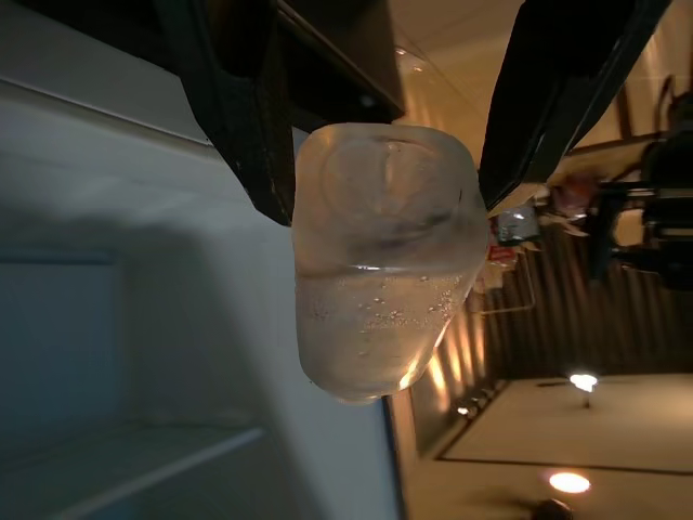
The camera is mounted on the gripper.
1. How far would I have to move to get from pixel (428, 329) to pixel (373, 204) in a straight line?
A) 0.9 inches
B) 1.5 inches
B
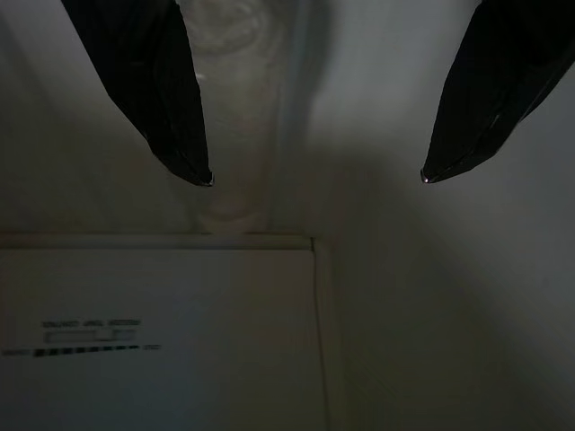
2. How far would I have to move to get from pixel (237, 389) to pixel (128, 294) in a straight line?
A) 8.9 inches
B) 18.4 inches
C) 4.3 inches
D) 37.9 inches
C
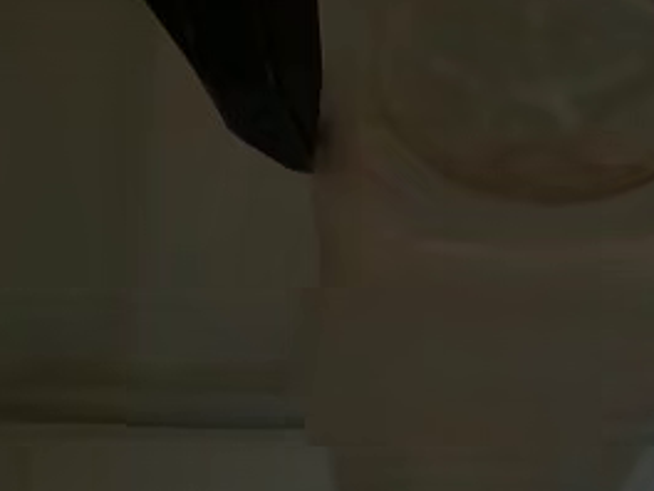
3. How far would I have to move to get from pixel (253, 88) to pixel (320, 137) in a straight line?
0.7 inches
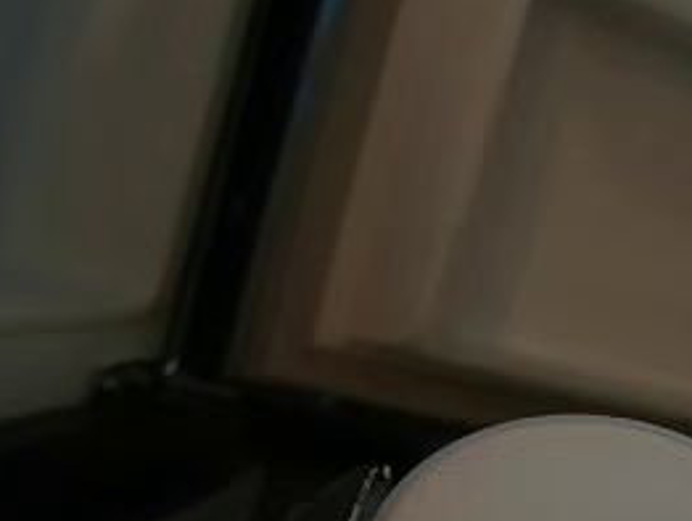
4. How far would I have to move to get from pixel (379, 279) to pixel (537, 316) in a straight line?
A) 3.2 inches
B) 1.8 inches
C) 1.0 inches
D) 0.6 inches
A
